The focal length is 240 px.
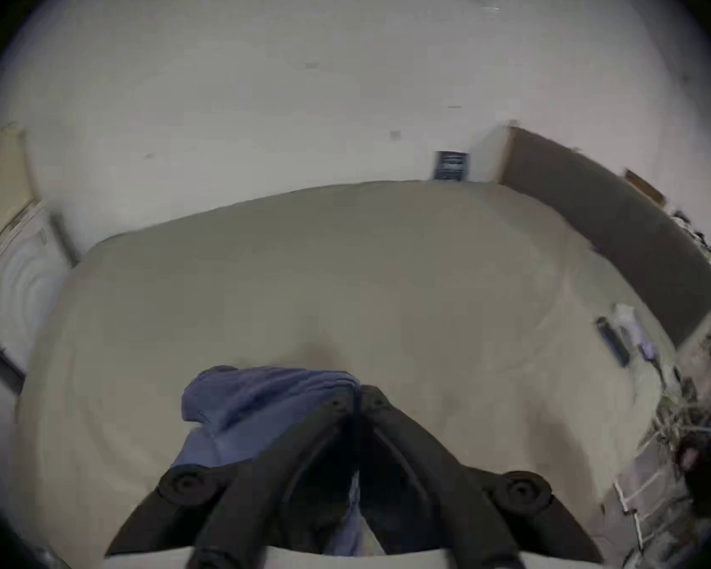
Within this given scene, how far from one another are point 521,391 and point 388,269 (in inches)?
13.61

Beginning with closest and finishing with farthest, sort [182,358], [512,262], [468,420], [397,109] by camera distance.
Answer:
[468,420] → [182,358] → [512,262] → [397,109]

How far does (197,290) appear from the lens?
45.2 centimetres

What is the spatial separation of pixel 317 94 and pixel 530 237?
2.822 feet

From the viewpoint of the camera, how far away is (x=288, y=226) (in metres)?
0.642

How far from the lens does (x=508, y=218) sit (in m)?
0.695

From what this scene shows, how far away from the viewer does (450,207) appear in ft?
2.425

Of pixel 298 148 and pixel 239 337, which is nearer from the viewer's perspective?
pixel 239 337

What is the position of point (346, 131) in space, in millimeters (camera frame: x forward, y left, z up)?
(796, 36, 583)

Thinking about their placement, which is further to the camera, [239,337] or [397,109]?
[397,109]

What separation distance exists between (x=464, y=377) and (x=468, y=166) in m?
1.089

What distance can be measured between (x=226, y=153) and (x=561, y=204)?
129.1cm

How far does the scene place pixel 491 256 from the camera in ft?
1.779

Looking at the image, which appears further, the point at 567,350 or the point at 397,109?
the point at 397,109

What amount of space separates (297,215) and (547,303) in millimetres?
710

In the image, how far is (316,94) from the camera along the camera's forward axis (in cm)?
67.2

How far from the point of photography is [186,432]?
0.242m

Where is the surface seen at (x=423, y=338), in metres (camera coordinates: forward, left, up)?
(0.375, -0.111, -0.088)

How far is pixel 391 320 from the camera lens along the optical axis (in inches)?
15.77

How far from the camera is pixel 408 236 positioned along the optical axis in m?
0.597

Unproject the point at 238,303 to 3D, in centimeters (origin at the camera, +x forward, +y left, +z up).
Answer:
(42.6, 22.4, -3.7)

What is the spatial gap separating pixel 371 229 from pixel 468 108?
823 millimetres

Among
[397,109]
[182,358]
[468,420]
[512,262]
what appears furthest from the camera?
[397,109]
